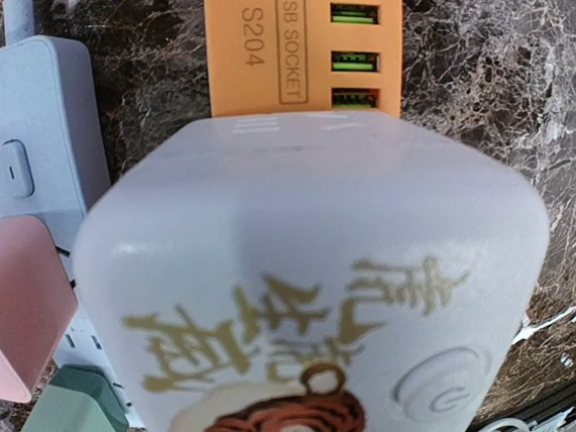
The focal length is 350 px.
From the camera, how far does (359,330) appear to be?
3.5 cm

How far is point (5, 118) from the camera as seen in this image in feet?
0.248

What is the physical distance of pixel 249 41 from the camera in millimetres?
74

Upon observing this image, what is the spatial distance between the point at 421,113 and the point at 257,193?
0.106 m

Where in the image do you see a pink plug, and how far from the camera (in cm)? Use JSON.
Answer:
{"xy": [4, 303], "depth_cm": 6.6}

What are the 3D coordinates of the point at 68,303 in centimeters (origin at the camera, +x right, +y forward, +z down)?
(-7.4, 9.8, 2.9)

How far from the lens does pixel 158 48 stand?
9.9 cm

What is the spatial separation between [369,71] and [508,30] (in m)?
0.081

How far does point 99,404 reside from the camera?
0.356 feet

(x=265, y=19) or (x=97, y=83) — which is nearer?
(x=265, y=19)

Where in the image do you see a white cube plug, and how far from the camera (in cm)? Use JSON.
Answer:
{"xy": [313, 284], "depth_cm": 3.2}

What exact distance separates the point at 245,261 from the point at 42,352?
90mm

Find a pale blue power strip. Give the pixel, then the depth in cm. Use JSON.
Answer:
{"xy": [34, 131], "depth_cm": 7.9}

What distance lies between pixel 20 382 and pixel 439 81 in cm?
16.4

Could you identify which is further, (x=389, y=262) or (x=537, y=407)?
(x=537, y=407)

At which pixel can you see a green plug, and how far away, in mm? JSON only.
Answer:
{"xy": [75, 426], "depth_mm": 93}

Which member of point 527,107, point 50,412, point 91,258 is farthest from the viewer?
point 527,107

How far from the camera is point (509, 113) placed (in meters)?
0.119

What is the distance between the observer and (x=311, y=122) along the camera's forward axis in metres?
0.064

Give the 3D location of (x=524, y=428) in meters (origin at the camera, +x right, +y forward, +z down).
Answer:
(0.208, 0.213, 0.181)

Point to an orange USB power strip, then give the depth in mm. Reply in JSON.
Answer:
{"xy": [302, 45], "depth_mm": 75}

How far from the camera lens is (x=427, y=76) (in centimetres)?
11.1
